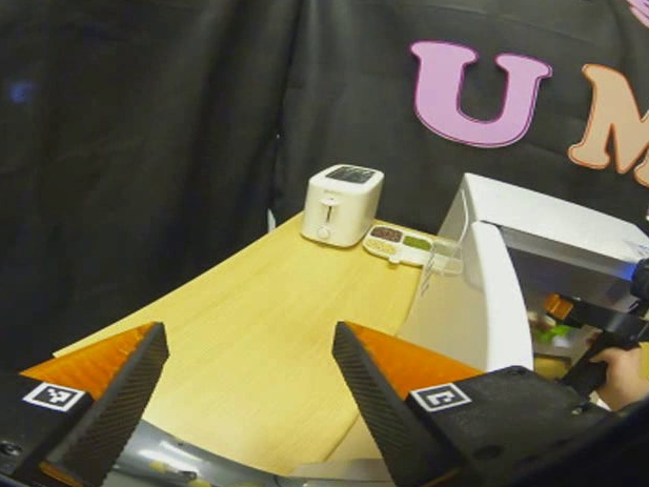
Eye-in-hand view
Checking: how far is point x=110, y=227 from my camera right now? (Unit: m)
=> It's roughly 0.518 m from the lens.
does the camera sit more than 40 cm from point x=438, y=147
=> yes
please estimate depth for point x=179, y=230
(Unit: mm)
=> It's about 672 mm away.
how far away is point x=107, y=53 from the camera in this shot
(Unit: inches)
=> 14.3 in or so.
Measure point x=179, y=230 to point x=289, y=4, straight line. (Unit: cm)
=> Approximately 68.1 cm.
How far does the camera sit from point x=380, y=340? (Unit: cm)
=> 13.3 cm, roughly.
